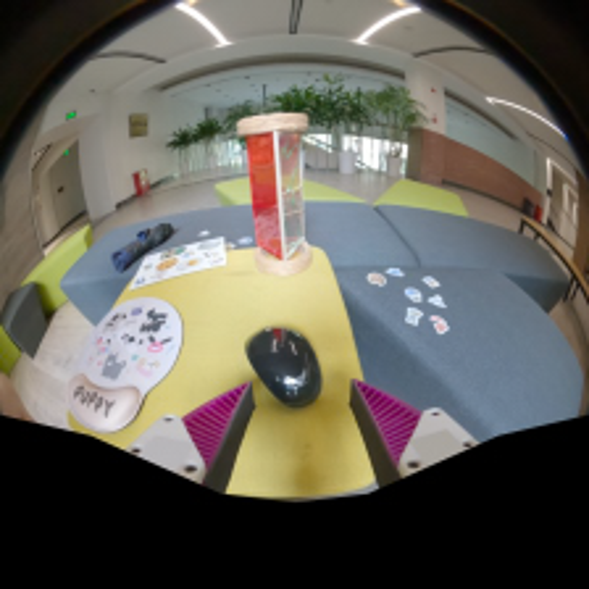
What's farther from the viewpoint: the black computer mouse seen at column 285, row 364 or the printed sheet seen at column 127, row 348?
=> The printed sheet, it's more distant.
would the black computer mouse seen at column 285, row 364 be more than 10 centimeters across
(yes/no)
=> no
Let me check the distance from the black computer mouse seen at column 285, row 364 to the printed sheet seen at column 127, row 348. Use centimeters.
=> The distance is about 23.1 centimeters.
